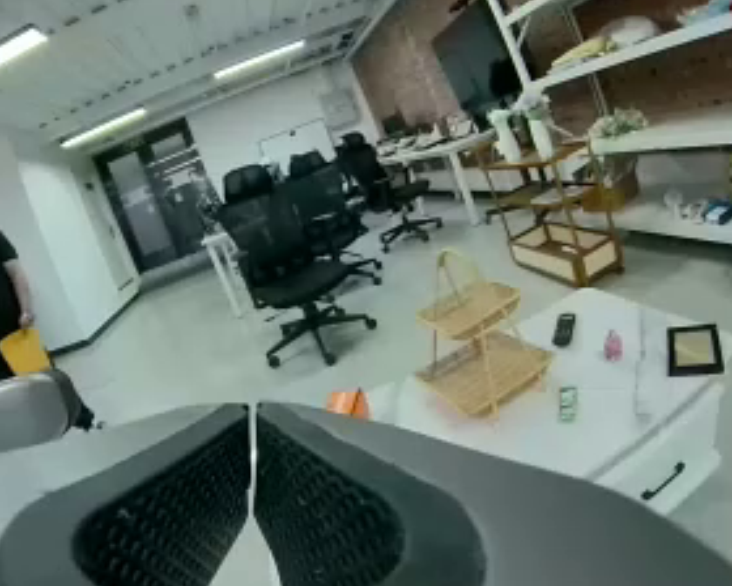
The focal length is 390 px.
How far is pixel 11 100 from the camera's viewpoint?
2.596m

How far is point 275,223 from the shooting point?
240.3 cm

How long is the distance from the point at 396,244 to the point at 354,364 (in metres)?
1.991

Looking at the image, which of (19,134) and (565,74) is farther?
(19,134)

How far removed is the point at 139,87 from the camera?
3876 mm

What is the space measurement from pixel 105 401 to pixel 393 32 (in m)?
4.980

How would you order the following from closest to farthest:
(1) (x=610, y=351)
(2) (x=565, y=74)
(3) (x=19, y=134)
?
(1) (x=610, y=351) < (2) (x=565, y=74) < (3) (x=19, y=134)

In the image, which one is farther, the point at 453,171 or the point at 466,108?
the point at 453,171

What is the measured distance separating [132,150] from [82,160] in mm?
822

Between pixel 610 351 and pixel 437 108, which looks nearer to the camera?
pixel 610 351

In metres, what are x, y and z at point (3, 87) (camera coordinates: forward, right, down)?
(2.296, -3.254, -1.791)

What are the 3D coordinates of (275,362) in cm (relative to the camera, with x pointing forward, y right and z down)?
(229.1, -50.8, 41.3)

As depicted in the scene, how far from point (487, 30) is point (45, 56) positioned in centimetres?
362.7

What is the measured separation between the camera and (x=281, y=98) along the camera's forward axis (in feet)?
15.409

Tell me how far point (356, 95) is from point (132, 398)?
4632 mm

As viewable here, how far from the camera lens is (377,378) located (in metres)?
1.918

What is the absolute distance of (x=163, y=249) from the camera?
4.797 meters

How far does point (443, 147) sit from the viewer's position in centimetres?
344.1

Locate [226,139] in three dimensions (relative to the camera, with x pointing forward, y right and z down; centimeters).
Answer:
(454.6, -173.5, -193.7)

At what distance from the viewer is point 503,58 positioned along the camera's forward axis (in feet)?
8.205

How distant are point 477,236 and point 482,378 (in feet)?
8.224

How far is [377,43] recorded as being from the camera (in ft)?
15.775

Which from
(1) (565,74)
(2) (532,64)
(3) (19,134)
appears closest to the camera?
(1) (565,74)
